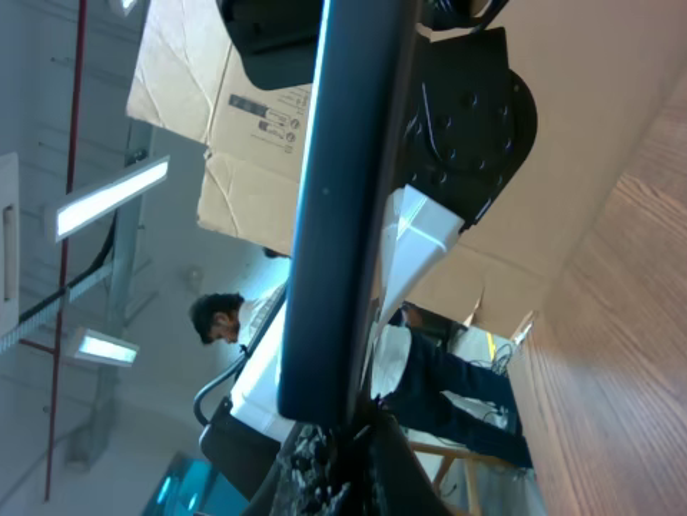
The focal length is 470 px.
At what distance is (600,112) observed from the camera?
718 millimetres

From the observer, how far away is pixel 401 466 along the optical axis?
6.6 cm

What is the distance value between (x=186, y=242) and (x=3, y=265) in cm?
182.8

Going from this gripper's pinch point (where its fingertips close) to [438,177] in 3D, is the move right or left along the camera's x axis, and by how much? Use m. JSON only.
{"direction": "right", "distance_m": 0.041}

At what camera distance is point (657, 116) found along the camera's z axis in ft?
2.280

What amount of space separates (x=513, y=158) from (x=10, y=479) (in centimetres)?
577.2

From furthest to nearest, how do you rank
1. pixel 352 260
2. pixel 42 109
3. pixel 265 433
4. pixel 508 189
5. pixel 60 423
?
pixel 60 423, pixel 42 109, pixel 508 189, pixel 265 433, pixel 352 260

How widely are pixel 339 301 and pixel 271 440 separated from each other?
0.258 meters

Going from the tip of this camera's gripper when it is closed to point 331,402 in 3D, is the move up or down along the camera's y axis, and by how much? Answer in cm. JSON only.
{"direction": "up", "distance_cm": 1.7}

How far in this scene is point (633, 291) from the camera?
1.974ft

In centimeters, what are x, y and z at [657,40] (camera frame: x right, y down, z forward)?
(47.4, -32.7, 67.5)

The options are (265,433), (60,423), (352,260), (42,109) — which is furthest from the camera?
(60,423)

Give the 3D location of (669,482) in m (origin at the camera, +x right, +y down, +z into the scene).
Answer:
(0.323, 0.222, 0.445)

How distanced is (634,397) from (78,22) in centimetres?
424.6

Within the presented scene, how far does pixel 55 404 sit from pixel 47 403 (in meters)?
0.091

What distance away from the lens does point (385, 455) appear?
0.069m

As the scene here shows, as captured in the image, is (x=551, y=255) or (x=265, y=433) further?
(x=551, y=255)

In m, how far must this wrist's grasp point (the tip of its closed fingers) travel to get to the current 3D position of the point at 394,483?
0.034

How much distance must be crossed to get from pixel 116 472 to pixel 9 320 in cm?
280.9

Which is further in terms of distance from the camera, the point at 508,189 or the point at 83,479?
the point at 83,479

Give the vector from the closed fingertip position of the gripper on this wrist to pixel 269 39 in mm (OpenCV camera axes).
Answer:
(-37, -134, 117)

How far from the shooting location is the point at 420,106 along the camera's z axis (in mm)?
201

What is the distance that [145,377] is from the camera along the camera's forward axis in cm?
503.8

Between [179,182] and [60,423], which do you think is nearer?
[179,182]

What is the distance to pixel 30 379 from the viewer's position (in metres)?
4.443

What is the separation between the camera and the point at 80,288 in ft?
13.605

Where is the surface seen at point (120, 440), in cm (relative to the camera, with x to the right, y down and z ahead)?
(-247.0, 203.1, 523.7)
